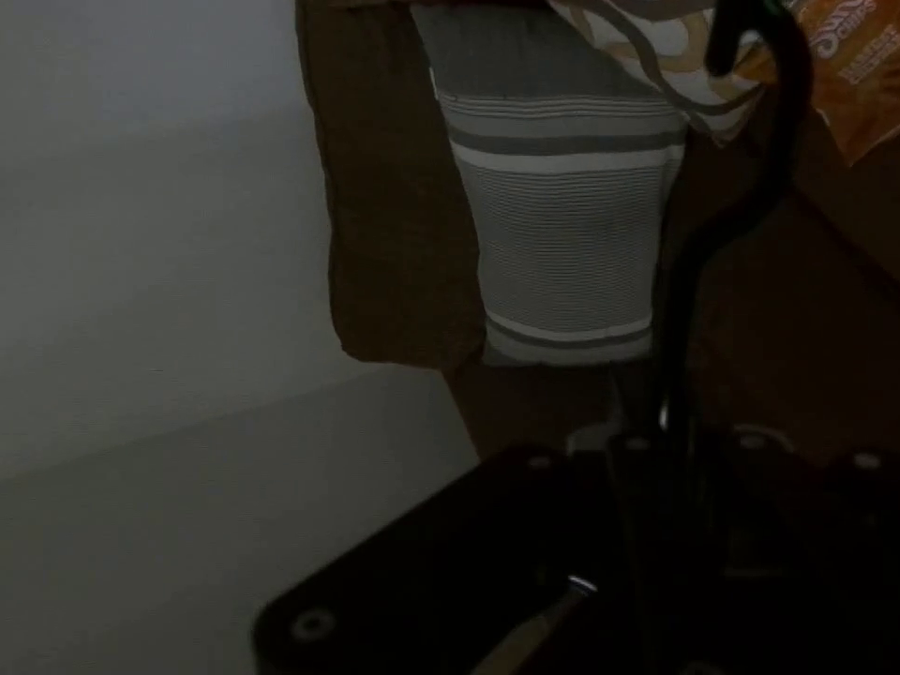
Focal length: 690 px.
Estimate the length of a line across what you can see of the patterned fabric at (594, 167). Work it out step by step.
Actual size ≈ 28.1 cm
Edge pixels: (468, 193), (682, 149)
Size in the image = √((682 - 468)² + (193 - 149)²) = 218 px
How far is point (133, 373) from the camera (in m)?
1.436
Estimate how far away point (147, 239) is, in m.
1.224
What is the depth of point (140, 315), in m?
1.338
